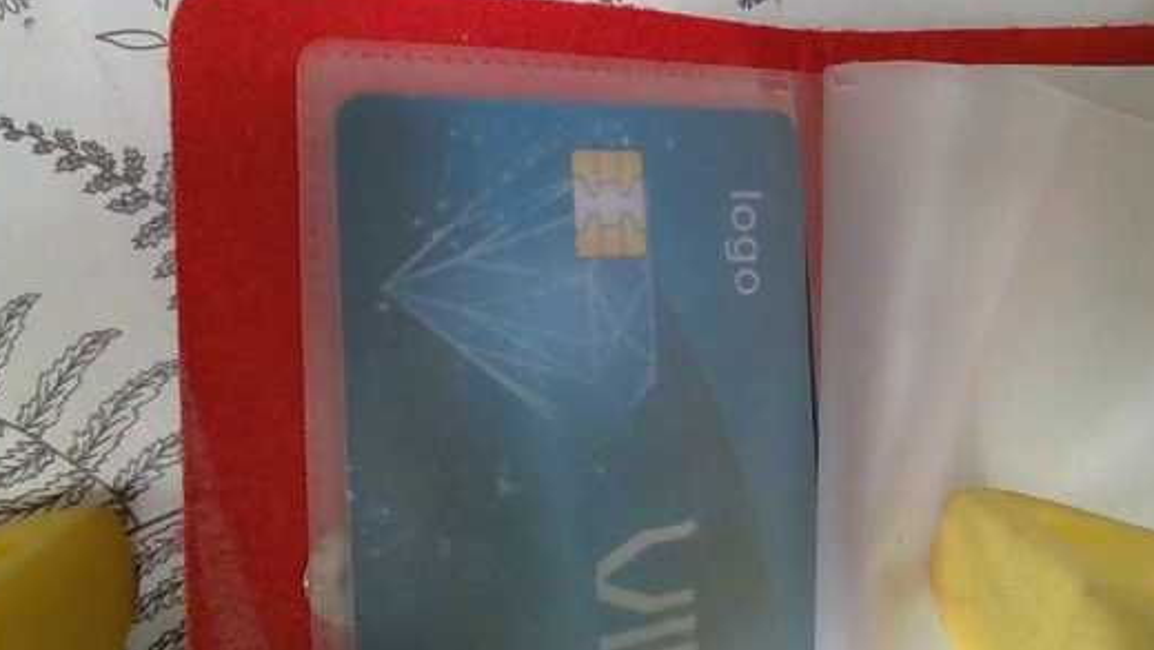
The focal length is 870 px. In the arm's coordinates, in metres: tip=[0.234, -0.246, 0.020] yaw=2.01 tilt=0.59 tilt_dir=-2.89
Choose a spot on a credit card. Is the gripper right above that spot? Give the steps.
Credit card: pixel (575, 311)
Spot straight below the gripper: (527, 541)
Error right in the image ~ 0.004 m
Error up in the image ~ 0.025 m
Image right, in the arm's axes = (cos(yaw), sin(yaw)) = (cos(2.01), sin(2.01)) = (-0.425, 0.905)
Image up, in the arm's axes = (-sin(yaw), cos(yaw)) = (-0.905, -0.425)
Move = error right * image right + error up * image up = 0.004 * (-0.425, 0.905) + 0.025 * (-0.905, -0.425) = (-0.024, -0.007) m
Goal = tip + move = (0.234, -0.246) + (-0.024, -0.007) = (0.210, -0.253) m
Length of the move = sqrt((-0.024)**2 + (-0.007)**2) = 0.025 m
Lined up (within 0.02 m)? 0.025 >= 0.02, so no
